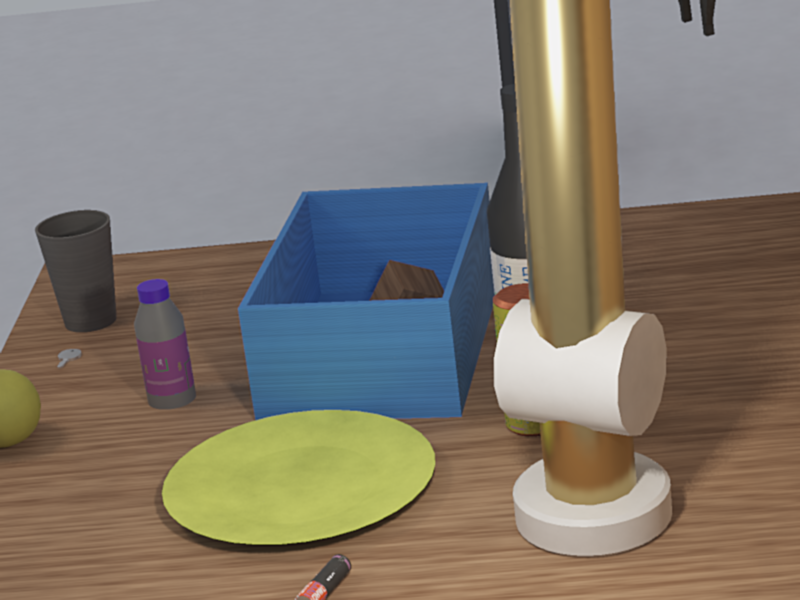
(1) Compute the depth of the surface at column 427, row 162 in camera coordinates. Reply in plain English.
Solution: About 4.87 m from the camera.
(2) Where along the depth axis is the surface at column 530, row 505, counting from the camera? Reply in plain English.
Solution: The camera is 1.71 m from the surface at column 530, row 505.
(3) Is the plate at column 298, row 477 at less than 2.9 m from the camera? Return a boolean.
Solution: true
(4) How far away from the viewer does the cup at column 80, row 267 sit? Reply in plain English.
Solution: It's roughly 2.20 m from the lens.
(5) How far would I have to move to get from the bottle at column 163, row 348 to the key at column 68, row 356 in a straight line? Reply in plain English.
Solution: My estimate is 0.20 m.
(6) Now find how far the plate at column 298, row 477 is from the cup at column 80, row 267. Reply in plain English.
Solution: Just about 0.45 m.
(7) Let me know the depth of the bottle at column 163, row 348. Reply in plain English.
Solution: About 2.01 m.
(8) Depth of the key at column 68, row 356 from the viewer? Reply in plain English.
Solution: 2.17 m or so.
